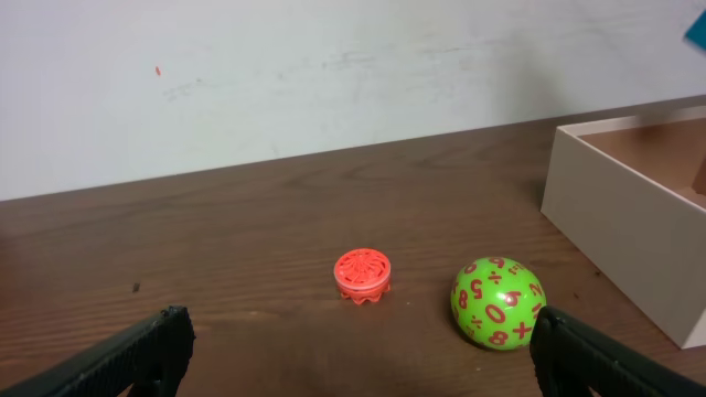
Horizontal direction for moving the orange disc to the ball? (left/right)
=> Right.
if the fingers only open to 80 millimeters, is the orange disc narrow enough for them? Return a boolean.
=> True
